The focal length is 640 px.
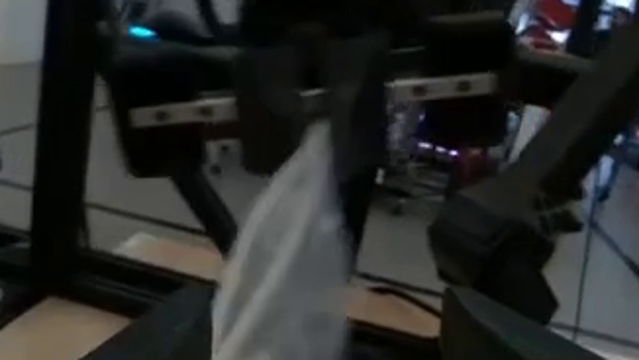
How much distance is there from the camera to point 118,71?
11.42 inches

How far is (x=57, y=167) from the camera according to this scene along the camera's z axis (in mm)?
496

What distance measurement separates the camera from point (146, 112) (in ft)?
0.991

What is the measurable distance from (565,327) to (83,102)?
2.472 metres

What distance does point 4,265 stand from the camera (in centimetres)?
52.9

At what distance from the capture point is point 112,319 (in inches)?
20.20

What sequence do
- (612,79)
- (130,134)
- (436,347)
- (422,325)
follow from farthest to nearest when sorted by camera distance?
(422,325) > (436,347) > (612,79) > (130,134)

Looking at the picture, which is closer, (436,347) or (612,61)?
(612,61)

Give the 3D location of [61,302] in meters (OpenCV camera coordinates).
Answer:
(-0.220, 0.104, 0.519)

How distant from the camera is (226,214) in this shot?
1.626 ft

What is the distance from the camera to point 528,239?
18.79 inches

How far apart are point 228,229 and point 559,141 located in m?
0.253

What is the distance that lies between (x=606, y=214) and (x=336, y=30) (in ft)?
14.858

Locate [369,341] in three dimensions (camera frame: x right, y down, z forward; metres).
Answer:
(0.040, 0.136, 0.536)

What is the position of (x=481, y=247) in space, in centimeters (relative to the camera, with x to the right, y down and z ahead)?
(11.6, 5.0, 47.5)

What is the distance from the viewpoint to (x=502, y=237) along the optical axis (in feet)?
1.554

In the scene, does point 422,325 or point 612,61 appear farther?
point 422,325

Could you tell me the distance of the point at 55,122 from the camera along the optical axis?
1.592ft

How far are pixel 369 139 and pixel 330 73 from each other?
0.112 ft

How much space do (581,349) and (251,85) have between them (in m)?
0.222

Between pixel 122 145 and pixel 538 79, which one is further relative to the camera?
pixel 538 79

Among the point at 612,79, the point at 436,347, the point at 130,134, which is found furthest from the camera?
the point at 436,347

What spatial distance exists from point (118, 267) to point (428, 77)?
0.368 meters
